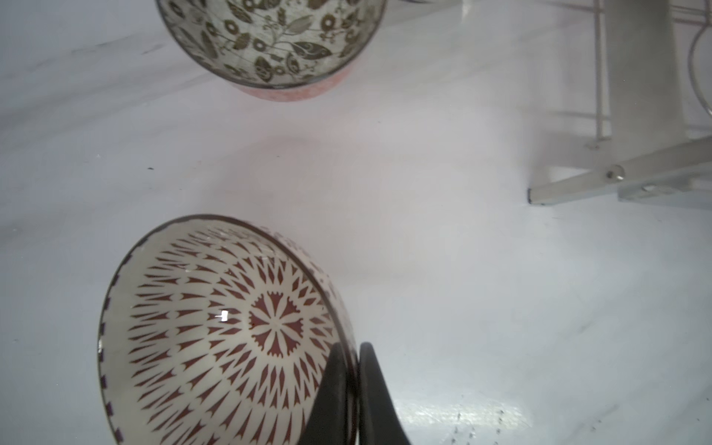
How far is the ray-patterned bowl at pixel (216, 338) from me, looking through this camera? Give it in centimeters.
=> approx. 12.8 cm
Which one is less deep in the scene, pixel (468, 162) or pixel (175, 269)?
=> pixel (175, 269)
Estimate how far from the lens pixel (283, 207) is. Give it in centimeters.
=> approx. 16.9 cm
